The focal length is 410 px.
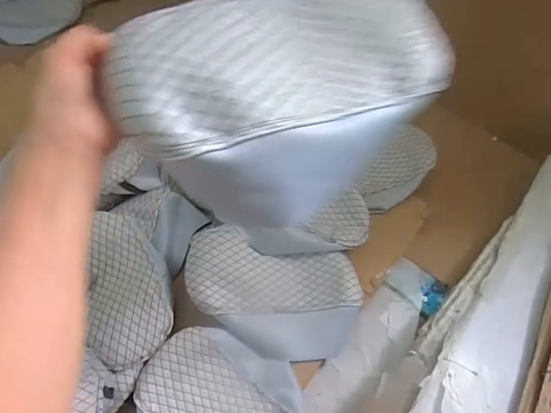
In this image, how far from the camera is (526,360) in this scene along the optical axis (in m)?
0.586

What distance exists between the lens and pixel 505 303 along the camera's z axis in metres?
0.650

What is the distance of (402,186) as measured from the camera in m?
0.838

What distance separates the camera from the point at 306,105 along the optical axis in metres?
0.357

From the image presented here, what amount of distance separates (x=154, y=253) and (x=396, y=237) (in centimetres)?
46.3

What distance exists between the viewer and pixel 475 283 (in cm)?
69.2

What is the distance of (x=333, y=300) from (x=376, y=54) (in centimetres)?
41.6

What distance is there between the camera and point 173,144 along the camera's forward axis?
1.038 feet

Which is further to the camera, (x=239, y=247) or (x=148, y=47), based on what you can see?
(x=239, y=247)

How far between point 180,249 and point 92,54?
1.549ft

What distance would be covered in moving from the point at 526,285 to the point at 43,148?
0.697 meters

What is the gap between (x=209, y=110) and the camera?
32.5 centimetres

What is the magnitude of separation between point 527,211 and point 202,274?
593mm

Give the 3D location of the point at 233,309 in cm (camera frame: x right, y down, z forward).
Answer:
(-6.8, 16.8, 66.2)

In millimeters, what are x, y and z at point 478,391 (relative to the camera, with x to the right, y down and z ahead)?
(287, 261, 571)

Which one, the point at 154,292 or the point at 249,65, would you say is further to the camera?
the point at 154,292

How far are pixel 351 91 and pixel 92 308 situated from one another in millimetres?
529

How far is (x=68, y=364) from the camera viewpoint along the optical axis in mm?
253

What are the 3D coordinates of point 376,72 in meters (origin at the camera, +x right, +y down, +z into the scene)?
(0.093, -0.122, 0.392)

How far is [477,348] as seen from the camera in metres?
0.608

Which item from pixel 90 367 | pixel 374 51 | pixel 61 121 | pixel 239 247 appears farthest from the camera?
pixel 239 247

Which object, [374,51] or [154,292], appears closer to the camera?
[374,51]

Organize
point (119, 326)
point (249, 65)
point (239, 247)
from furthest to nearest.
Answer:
point (239, 247) → point (119, 326) → point (249, 65)
